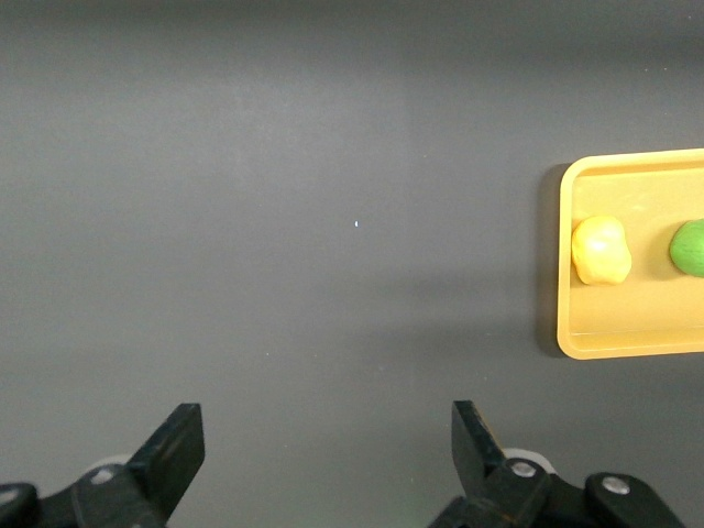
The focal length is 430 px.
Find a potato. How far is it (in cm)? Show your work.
Position in the image: (602, 249)
Endpoints: (601, 216), (601, 284)
Size in pixels = 284 - 216 = 68 px
Real size ≈ 8.4 cm
Distance from the camera = focal length × real size / size in pixels = 430 × 8.4 / 68 = 53.1 cm
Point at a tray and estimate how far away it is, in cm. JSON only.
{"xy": [572, 319], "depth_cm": 57.9}
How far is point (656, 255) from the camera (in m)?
0.562
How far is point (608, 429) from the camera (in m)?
0.615
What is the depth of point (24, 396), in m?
0.610
